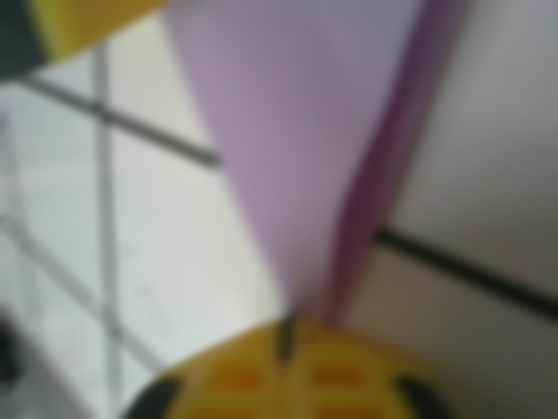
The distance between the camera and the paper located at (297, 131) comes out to 8 cm.
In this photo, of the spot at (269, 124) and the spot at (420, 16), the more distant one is the spot at (269, 124).
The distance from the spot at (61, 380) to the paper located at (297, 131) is 27 cm.
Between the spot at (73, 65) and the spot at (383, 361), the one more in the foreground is the spot at (383, 361).
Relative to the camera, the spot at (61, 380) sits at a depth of 24 cm.
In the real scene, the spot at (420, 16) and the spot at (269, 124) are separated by 4 cm, point to point.
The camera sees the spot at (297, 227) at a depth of 8 cm.
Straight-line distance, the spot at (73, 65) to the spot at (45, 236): 11 cm.
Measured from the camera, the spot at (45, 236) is 19 cm away.
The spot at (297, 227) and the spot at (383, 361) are 3 cm apart.
